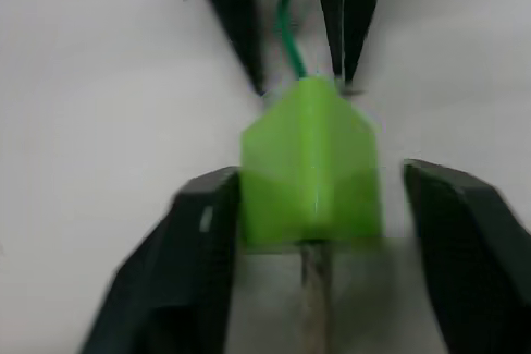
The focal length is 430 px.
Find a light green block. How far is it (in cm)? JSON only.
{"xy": [309, 169], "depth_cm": 8.1}
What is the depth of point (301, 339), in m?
0.087
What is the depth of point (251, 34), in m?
0.091
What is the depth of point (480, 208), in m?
0.071
